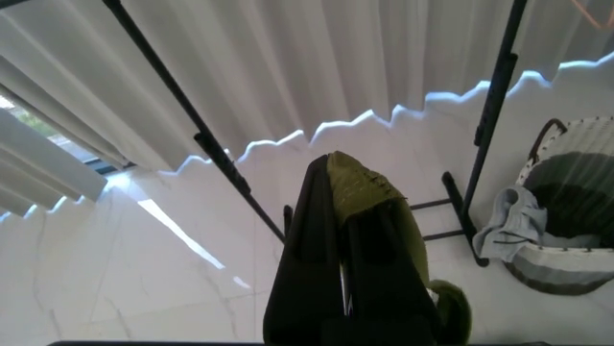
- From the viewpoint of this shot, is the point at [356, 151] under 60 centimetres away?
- No.
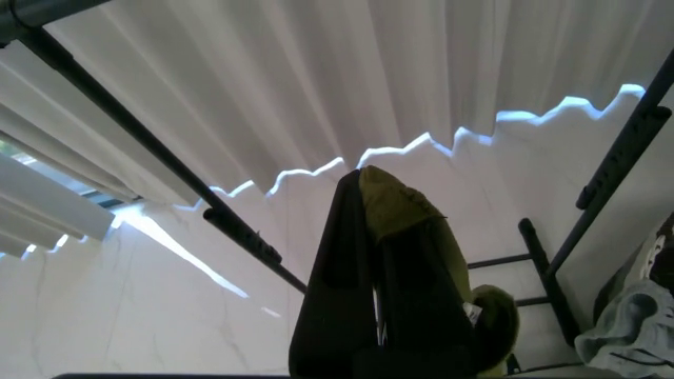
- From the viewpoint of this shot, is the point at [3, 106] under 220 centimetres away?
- Yes.
